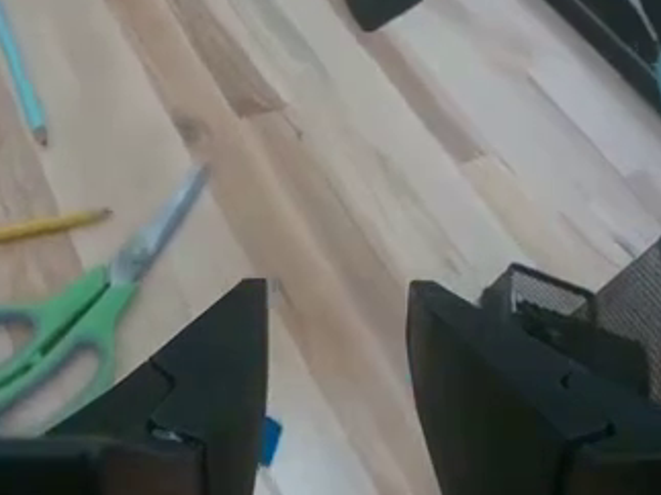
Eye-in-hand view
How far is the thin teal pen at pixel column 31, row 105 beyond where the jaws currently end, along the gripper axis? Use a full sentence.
The thin teal pen at pixel column 31, row 105 is 30.8 centimetres ahead.
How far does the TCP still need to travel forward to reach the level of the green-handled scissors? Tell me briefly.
About 19.3 centimetres.
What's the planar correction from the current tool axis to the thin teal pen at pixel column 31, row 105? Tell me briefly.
It's 16.3 centimetres to the left and 4.0 centimetres down.
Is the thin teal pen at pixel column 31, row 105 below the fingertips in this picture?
No.
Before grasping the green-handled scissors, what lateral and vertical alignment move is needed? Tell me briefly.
Shift 11.3 centimetres to the left and 12.2 centimetres down.
